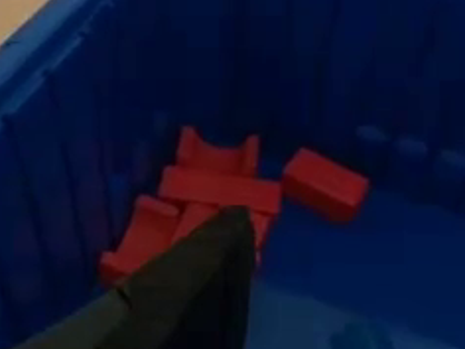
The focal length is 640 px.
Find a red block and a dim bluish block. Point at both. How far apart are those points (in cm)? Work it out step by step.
Red block: pixel (324, 186), depth ≈ 47.0 cm
Dim bluish block: pixel (363, 348), depth ≈ 41.7 cm
Gap across the image ≈ 10.4 cm
Depth gap = 47.0 - 41.7 = 5.3 cm
Straight-line distance = √(gap across the image² + depth gap²) = √(10.4² + 5.3²) = 11.7 cm
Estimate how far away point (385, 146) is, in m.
0.470
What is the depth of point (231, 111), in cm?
49.2
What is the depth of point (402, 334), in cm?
43.5
